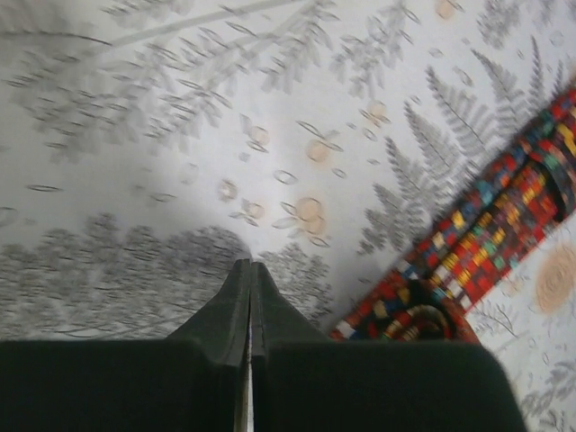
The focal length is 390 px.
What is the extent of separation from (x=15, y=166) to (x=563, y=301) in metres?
0.32

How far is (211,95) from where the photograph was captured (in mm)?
133

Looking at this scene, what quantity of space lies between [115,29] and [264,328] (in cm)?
10.0

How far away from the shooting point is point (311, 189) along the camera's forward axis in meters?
0.16

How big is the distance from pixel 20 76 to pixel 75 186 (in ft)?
0.11

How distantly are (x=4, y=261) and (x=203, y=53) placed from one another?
92mm

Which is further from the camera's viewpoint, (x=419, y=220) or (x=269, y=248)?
(x=419, y=220)

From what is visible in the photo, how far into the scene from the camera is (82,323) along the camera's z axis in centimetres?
12.6

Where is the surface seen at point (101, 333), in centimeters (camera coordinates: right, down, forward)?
(-6.6, 4.1, 13.0)

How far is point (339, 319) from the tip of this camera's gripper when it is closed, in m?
0.06

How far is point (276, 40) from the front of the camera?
14.1 centimetres

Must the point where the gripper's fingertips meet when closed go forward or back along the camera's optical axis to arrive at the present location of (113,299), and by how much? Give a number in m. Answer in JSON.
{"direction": "back", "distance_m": 0.019}

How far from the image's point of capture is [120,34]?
116 millimetres

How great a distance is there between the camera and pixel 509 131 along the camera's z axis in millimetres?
211

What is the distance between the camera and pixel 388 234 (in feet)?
0.60

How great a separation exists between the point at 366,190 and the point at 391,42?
0.204ft

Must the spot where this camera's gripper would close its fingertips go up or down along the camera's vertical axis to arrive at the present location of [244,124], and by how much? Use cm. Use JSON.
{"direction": "up", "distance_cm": 5.4}

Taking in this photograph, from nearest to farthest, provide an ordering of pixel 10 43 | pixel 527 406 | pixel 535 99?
pixel 10 43 < pixel 535 99 < pixel 527 406

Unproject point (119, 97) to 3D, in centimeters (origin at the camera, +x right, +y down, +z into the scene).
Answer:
(-5.4, -3.8, 11.9)

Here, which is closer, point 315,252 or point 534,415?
point 315,252

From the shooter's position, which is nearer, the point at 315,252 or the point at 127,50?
the point at 127,50

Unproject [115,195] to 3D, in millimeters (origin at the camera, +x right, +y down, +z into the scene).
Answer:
(-57, -7, 124)

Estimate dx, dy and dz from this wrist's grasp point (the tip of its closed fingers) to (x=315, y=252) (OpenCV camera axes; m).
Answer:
(0.025, -0.005, 0.018)

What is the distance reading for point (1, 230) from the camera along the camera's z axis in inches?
4.34

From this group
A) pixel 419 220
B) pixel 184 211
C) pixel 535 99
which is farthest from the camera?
pixel 535 99

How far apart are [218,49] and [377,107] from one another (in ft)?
0.24

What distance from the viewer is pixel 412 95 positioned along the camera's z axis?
17.6 cm
